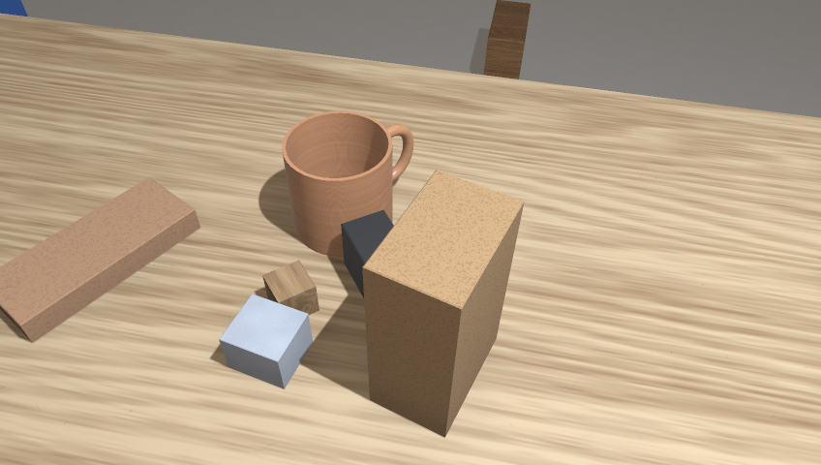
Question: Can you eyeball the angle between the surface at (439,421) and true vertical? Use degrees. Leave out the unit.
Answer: 0

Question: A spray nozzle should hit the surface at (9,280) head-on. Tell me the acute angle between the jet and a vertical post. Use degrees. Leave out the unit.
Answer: 0

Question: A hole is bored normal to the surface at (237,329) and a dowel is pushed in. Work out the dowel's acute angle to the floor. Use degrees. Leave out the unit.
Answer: 90

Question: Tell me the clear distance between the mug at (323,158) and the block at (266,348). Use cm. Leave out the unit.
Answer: 8.3

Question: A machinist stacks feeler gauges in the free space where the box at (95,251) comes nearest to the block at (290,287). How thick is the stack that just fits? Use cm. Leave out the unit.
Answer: 10.5

